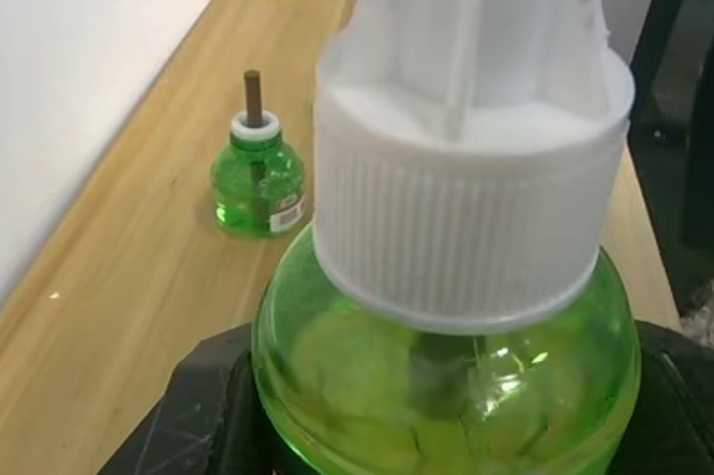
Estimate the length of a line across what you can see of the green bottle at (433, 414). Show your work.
Real span ≈ 3.7 cm
Opposite edges: (260, 398), (622, 432)
Apparent span = √((622 − 260)² + (432 − 398)²) = 364 px
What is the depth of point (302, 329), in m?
0.070
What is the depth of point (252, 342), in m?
0.080
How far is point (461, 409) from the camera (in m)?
0.065
